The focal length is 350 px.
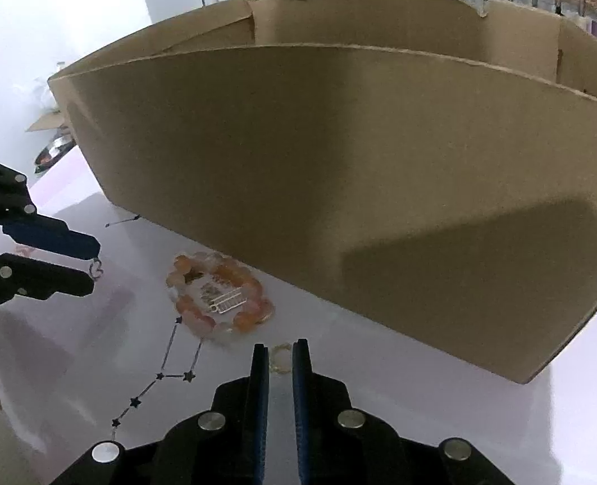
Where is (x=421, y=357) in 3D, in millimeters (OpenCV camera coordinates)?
(53, 48, 136)

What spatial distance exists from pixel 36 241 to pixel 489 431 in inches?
9.50

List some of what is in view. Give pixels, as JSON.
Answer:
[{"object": "small gold ring", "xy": [280, 357]}]

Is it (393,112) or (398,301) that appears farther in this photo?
(398,301)

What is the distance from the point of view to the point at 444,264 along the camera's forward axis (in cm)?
10.0

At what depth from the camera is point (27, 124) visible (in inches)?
43.37

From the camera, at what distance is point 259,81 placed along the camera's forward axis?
0.088 metres

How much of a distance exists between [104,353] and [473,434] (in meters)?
0.183

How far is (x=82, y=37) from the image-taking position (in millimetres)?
1137

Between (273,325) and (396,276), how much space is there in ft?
0.215

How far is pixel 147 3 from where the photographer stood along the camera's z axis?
3.088 feet

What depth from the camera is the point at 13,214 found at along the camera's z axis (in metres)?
0.144

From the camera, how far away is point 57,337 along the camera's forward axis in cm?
16.9

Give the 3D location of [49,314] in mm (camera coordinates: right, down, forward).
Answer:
(-165, 45, 182)

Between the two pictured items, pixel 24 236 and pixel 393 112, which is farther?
pixel 24 236

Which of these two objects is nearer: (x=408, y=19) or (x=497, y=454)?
(x=497, y=454)

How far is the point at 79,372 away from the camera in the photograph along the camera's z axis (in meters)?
0.151

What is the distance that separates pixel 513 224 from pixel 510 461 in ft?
0.315
